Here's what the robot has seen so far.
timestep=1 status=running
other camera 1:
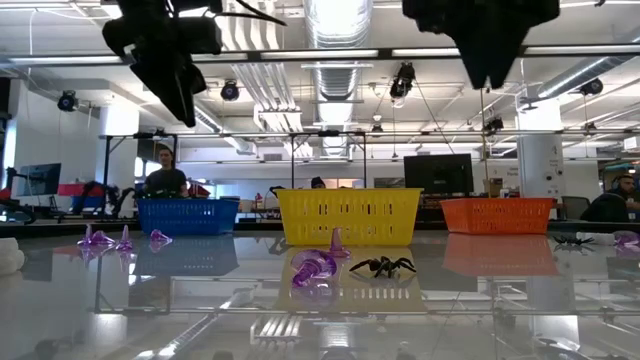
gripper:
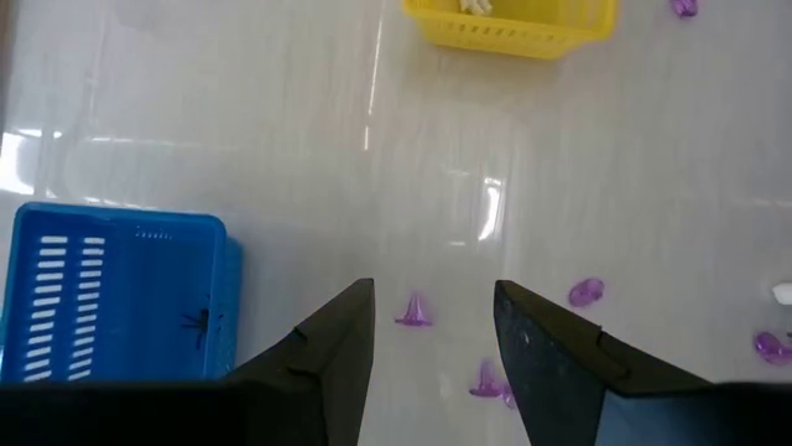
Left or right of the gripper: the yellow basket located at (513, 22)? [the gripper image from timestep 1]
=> right
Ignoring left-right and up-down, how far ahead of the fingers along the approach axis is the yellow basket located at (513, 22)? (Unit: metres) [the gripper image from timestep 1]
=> 0.139 meters
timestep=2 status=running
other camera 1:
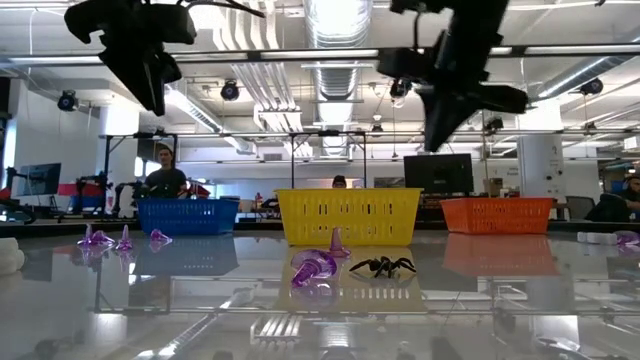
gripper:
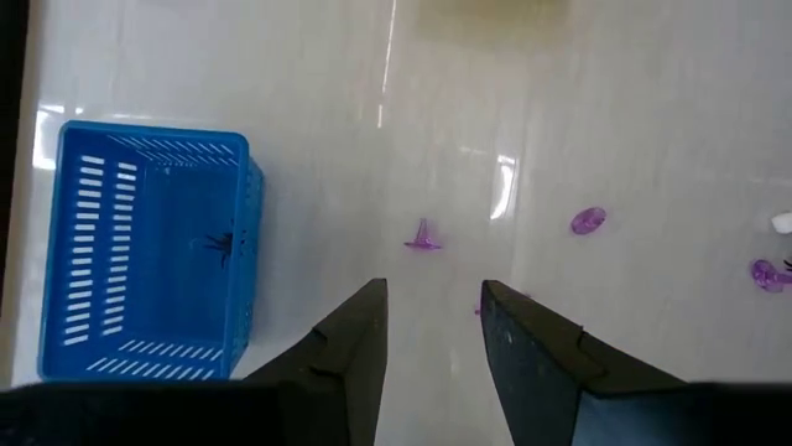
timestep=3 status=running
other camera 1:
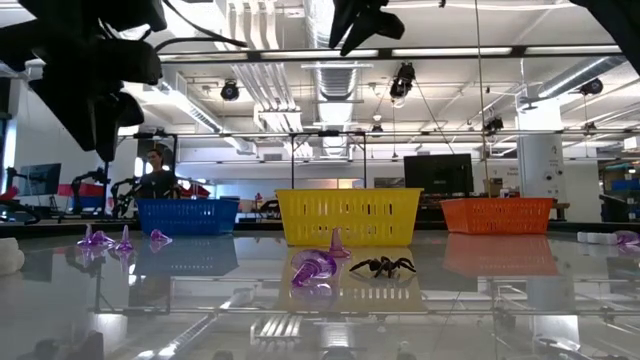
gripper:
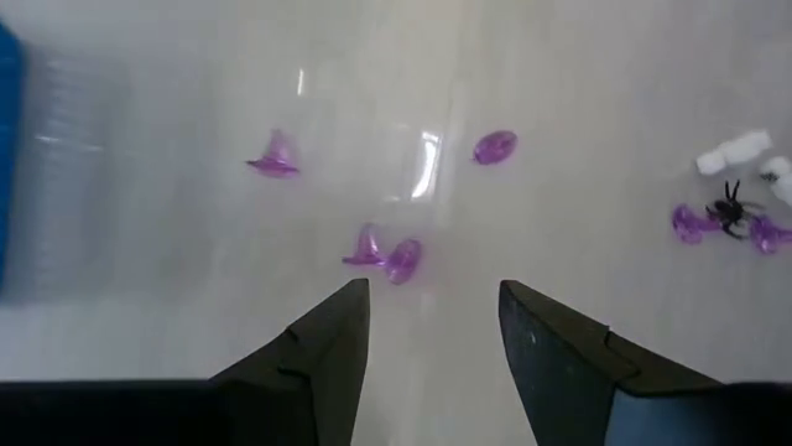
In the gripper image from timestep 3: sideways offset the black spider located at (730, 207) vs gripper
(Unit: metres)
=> 0.179 meters right
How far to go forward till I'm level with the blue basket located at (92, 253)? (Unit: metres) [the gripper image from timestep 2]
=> 0.134 meters
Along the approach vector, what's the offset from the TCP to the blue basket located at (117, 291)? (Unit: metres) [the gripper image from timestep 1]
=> 0.133 meters
